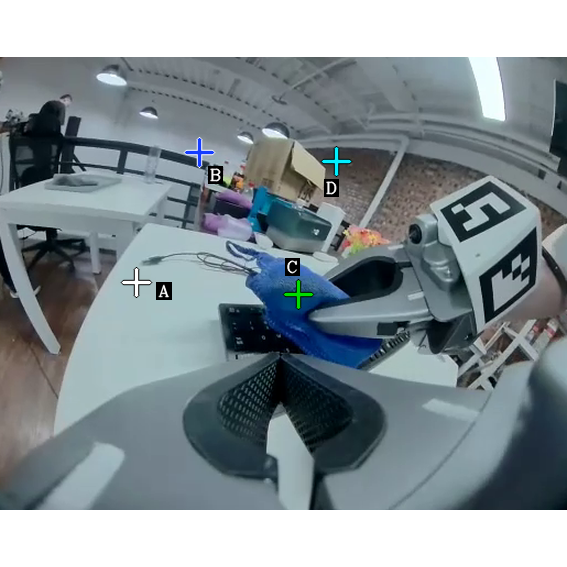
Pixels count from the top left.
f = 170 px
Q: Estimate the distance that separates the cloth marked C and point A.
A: 21.1cm
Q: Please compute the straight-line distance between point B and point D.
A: 306.9cm
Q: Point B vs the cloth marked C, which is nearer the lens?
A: the cloth marked C
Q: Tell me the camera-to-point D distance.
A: 274.0cm
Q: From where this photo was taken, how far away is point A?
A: 17.8cm
